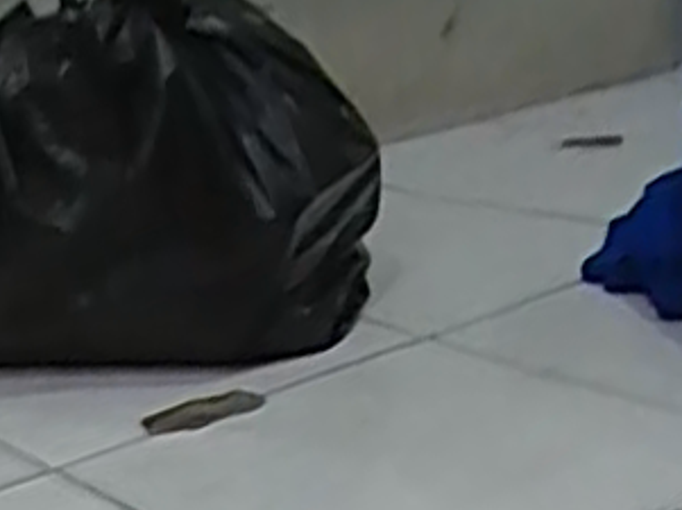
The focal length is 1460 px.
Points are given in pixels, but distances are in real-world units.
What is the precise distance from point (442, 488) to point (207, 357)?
458mm

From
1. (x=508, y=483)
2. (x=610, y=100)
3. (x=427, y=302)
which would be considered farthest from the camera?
(x=610, y=100)

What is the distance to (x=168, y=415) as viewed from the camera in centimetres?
121.5

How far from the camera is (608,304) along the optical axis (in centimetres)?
141.3

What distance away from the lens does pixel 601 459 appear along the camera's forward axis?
1045 millimetres

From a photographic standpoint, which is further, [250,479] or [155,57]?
[155,57]

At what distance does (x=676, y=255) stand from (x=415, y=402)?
0.393 meters

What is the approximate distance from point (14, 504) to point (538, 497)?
1.246 ft

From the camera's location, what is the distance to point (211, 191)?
4.717 feet

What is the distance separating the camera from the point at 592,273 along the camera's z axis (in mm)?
1520

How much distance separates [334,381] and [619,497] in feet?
1.065

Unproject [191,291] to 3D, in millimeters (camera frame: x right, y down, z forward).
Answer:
(-138, 33, 1342)

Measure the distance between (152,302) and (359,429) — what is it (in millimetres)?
327

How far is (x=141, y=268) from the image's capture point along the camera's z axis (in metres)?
1.313

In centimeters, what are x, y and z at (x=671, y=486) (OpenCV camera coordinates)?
(22.8, 16.0, 101.7)

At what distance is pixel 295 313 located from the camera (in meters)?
1.397

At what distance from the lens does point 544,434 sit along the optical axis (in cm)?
108.3

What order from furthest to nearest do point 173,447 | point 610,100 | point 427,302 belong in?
point 610,100
point 427,302
point 173,447

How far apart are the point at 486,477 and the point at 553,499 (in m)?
0.050

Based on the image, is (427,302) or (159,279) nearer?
(159,279)

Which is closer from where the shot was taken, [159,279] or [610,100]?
[159,279]

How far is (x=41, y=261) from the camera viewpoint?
1.290 metres

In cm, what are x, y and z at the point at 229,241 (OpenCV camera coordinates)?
(-10.2, -1.2, 133.1)
